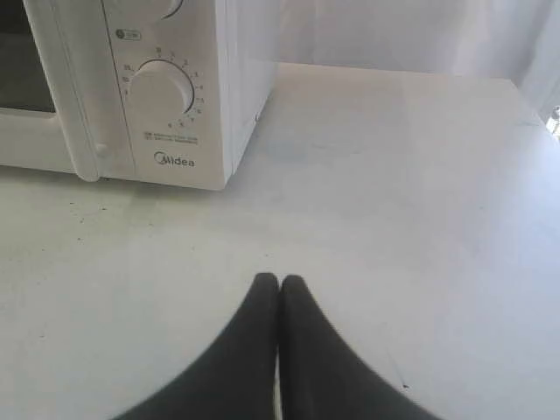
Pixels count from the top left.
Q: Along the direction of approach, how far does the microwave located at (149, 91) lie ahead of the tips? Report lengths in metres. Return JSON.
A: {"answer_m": 0.224}
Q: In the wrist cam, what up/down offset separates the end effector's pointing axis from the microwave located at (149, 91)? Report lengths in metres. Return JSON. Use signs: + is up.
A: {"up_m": 0.029}
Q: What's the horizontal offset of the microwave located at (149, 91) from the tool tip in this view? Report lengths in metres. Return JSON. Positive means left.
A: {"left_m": 0.093}
